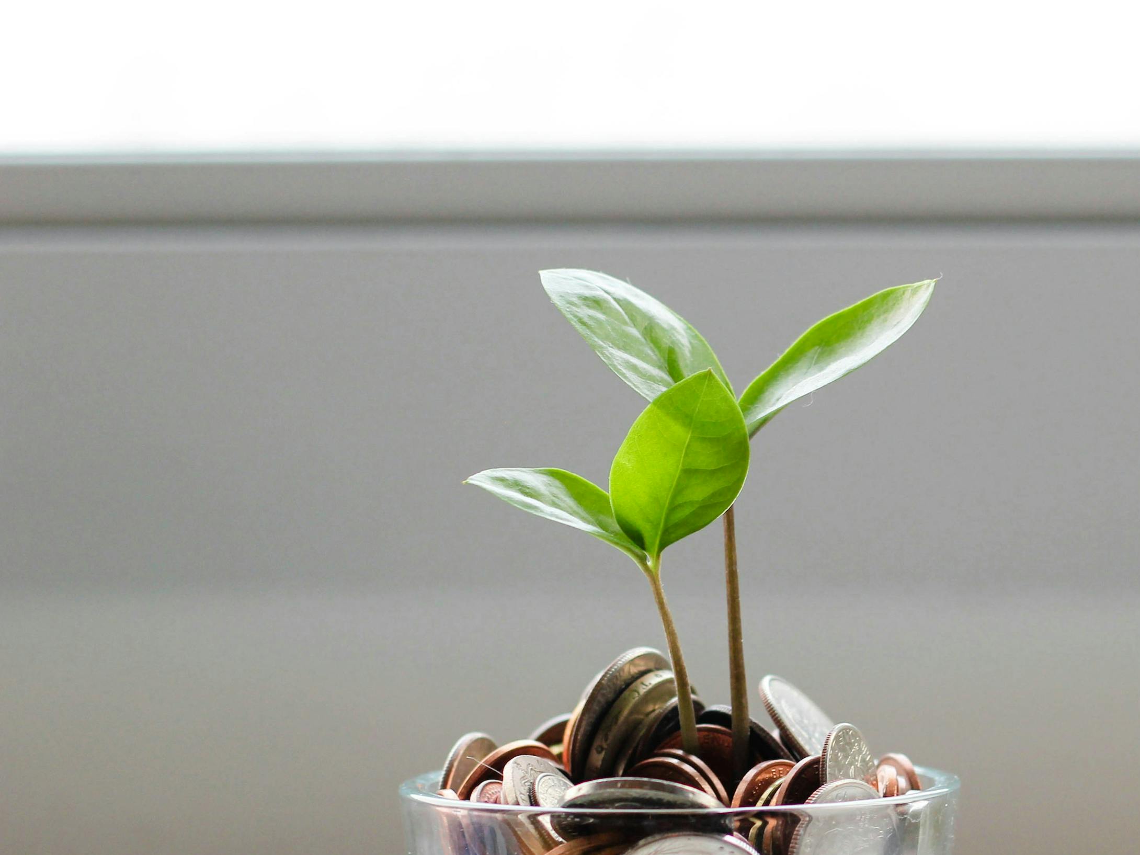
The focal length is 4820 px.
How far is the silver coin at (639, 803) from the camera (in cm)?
63.5
